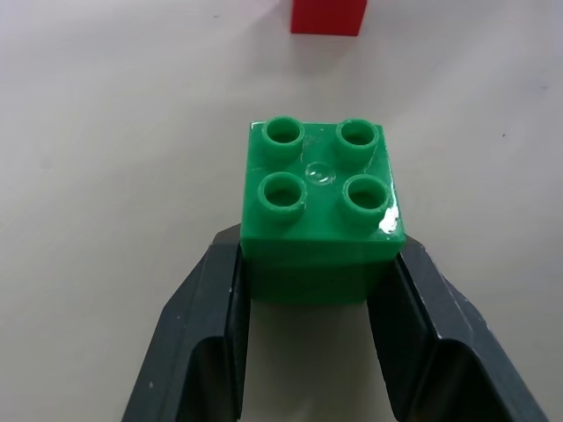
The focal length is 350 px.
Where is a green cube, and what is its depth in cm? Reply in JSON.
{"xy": [321, 228], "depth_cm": 6.8}
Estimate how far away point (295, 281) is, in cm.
7.9
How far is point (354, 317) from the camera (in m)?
0.088
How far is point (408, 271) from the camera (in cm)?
6.8
